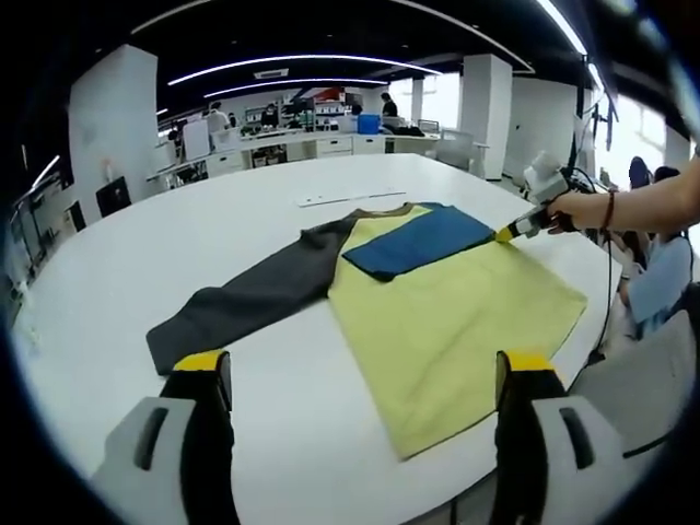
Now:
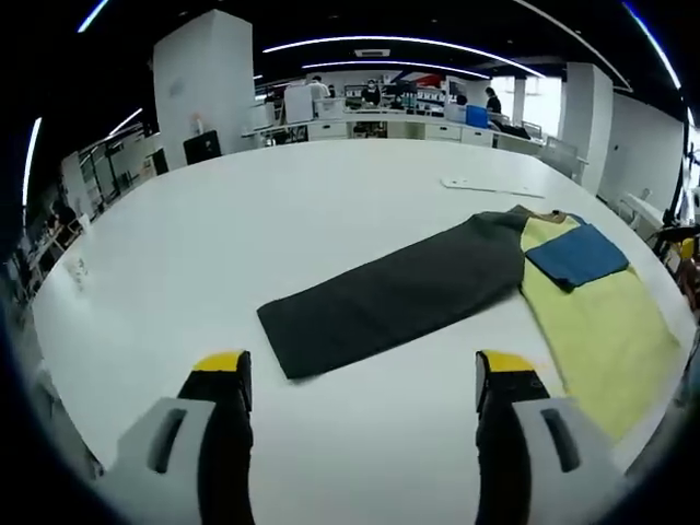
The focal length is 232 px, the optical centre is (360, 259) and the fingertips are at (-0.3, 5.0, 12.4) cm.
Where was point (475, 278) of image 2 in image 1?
[293, 285]
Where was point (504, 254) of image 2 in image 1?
[321, 260]
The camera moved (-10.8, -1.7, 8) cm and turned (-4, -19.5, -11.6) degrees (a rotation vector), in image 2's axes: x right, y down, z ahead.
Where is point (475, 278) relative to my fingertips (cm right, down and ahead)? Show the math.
Match in image 1: (293, 285)
Lens distortion: too large to triangulate
Depth: about 23.4 cm
Right of the camera: about 12.8 cm
Down from the camera: about 2.1 cm
From the fingertips = (right, down, depth) - fingertips = (12.8, 2.1, 23.4) - (-0.3, 5.0, 12.4) = (13.1, -2.9, 11.0) cm
Is that point where the fingertips would close? no
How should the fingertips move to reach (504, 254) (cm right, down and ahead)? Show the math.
Match in image 1: (321, 260)
Lens distortion: too large to triangulate
Depth: about 25.8 cm
Right of the camera: about 18.7 cm
Down from the camera: about -0.7 cm
From the fingertips = (right, down, depth) - fingertips = (18.7, -0.7, 25.8) - (-0.3, 5.0, 12.4) = (19.0, -5.7, 13.4) cm
Is that point where the fingertips would close? no
